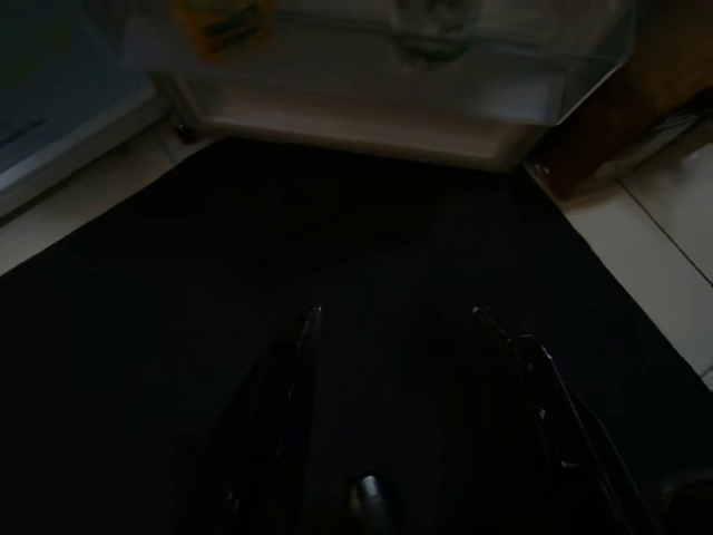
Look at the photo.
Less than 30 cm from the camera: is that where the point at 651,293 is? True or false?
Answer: false
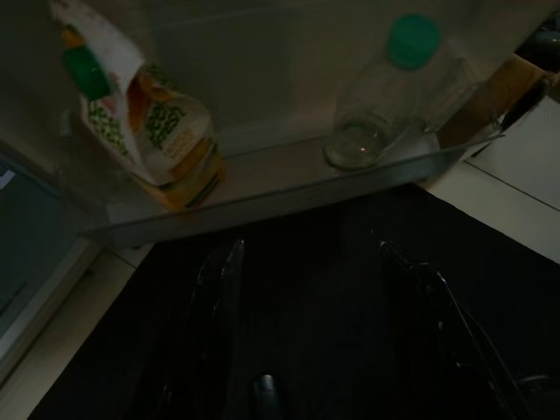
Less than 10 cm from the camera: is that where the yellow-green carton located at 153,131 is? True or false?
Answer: false
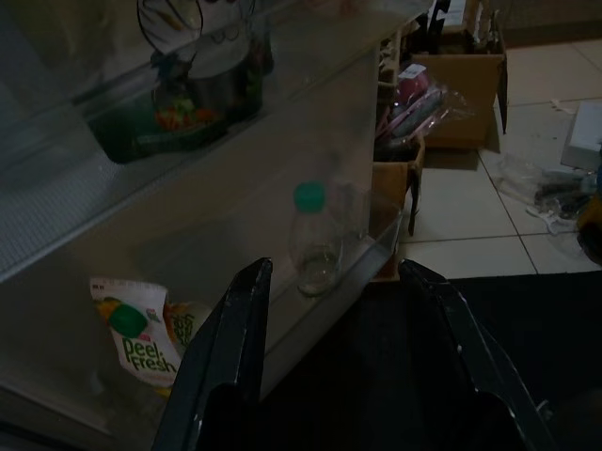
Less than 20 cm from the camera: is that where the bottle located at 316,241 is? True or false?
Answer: false
